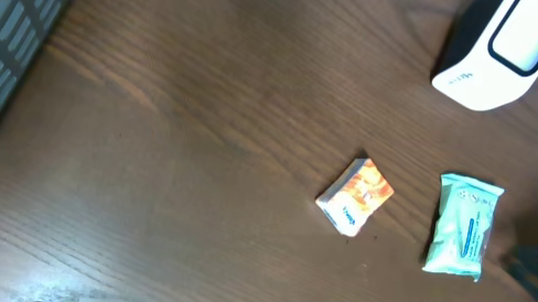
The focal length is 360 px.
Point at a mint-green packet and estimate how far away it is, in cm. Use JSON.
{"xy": [469, 195], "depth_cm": 45.0}
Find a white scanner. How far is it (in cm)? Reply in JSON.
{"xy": [510, 30], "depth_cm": 37.3}
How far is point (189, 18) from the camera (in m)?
0.370
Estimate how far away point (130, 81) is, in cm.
35.8
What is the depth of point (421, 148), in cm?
44.0
